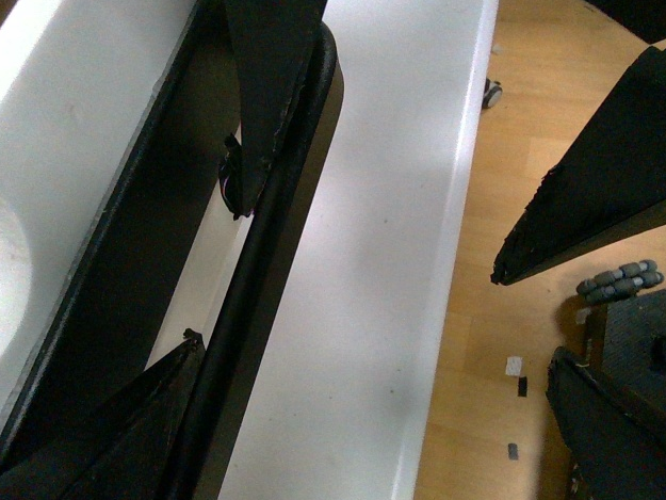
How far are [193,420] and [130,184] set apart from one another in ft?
0.17

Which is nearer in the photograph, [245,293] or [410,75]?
[245,293]

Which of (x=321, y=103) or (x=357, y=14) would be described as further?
(x=357, y=14)

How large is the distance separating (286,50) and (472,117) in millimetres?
211

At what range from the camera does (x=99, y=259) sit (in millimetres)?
90

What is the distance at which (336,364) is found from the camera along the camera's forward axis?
23.5cm

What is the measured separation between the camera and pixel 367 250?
25.2cm

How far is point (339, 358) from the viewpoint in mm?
235

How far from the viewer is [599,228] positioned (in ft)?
0.34

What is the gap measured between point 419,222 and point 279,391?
0.413 feet

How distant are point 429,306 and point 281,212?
16.4cm

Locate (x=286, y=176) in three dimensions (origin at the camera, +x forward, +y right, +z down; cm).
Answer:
(8.8, -1.0, -1.5)

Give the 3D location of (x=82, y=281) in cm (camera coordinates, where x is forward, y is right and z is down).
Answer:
(8.9, -5.3, 0.7)

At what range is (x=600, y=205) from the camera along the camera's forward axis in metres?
0.11

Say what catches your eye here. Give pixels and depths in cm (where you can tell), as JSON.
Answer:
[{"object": "white table", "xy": [354, 259], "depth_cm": 25.2}, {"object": "wooden floor", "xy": [492, 151]}]

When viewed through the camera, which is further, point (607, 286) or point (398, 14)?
point (607, 286)

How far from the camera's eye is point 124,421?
0.07 metres

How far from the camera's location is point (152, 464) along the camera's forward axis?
0.08 metres
